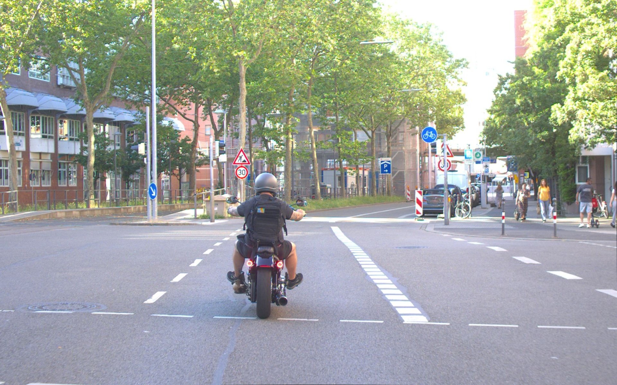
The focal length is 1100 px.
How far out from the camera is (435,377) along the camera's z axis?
8601mm

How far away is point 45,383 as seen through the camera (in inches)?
327

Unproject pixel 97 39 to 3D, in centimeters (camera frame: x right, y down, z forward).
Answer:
(-1105, -784, 5835)

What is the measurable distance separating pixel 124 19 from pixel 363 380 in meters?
54.7

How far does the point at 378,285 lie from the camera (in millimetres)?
15704

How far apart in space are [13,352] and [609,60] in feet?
112

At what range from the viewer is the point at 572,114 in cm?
3889

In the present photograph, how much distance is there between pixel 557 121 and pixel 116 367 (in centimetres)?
3298

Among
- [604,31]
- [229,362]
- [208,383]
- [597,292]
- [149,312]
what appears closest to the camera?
[208,383]

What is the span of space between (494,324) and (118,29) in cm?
5258

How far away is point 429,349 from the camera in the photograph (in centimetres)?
994

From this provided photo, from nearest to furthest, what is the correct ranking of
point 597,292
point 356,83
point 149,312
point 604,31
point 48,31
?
point 149,312 → point 597,292 → point 604,31 → point 48,31 → point 356,83

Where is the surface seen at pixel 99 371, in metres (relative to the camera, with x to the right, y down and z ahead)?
(-1.68, 1.48, 8.94)

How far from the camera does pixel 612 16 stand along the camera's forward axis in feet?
126

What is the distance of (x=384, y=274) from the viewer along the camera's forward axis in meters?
17.6

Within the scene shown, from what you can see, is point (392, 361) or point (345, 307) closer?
point (392, 361)

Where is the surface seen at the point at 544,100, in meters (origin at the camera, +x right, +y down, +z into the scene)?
(8.70, -3.21, 40.26)

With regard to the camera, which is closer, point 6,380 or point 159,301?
point 6,380

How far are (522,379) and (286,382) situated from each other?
6.04 ft

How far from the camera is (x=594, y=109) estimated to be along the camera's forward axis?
36.6m

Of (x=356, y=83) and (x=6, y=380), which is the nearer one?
(x=6, y=380)

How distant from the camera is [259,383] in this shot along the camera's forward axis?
8356 mm

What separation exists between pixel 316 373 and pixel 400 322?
317 centimetres
